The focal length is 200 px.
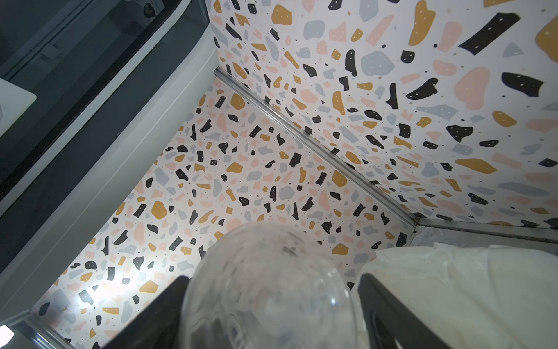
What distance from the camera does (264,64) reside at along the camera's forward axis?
591mm

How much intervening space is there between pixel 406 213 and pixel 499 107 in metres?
0.530

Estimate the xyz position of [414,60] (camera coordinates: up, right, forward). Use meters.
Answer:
(0.173, 0.231, 0.322)

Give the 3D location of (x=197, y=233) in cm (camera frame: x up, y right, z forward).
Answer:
(-21.1, -29.3, 73.9)

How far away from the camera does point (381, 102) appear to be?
0.429 meters

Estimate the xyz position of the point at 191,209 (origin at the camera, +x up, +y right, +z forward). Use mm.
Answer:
(-131, -322, 751)

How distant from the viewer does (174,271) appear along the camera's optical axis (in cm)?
71.3

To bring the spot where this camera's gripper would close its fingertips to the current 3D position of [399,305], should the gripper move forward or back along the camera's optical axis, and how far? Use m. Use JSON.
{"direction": "back", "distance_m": 0.024}

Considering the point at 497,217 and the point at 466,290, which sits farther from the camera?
the point at 497,217

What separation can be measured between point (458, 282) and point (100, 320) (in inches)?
38.71

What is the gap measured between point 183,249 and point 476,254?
0.785m

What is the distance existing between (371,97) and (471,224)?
0.453 meters

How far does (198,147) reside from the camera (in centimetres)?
78.0

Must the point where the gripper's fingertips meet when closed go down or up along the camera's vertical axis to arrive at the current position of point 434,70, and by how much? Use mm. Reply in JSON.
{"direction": "up", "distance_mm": 205}

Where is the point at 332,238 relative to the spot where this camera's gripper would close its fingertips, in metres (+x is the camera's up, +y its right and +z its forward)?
(-0.181, 0.221, 0.655)

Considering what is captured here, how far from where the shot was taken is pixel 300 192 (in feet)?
2.523

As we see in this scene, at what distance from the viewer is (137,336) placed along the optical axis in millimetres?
62

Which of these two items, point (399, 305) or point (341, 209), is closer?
point (399, 305)

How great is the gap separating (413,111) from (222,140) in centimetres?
62.5

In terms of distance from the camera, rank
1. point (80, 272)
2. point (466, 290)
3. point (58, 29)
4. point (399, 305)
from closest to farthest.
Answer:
1. point (399, 305)
2. point (466, 290)
3. point (80, 272)
4. point (58, 29)

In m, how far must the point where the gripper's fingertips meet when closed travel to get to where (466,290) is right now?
0.239

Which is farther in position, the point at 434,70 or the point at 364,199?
the point at 364,199

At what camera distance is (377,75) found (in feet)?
1.265

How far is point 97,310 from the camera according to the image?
0.672 meters

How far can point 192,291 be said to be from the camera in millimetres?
86

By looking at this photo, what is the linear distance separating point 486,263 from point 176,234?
0.804 metres

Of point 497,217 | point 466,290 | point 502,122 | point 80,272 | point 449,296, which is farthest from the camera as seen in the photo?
point 80,272
